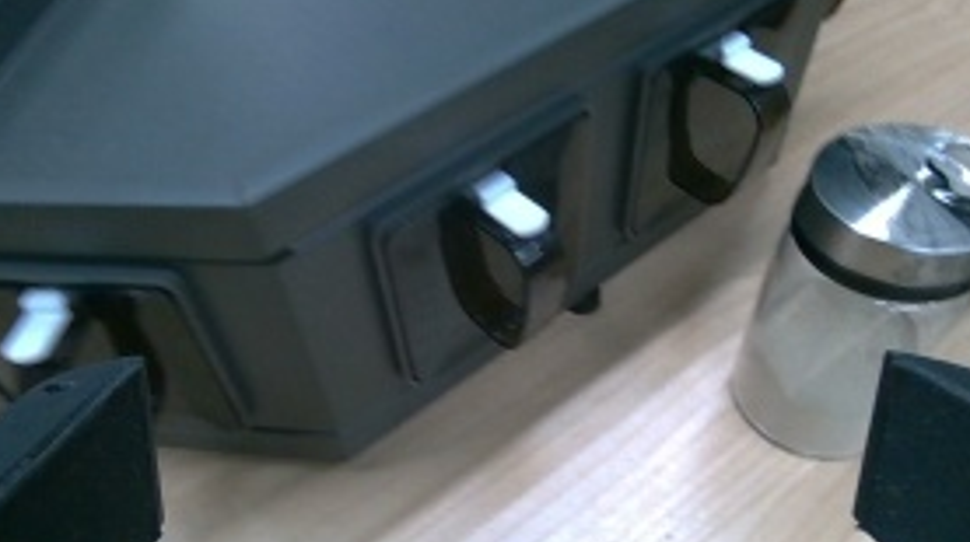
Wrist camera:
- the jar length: 109 millimeters.
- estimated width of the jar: 52 millimeters.
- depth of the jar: 206 millimeters.
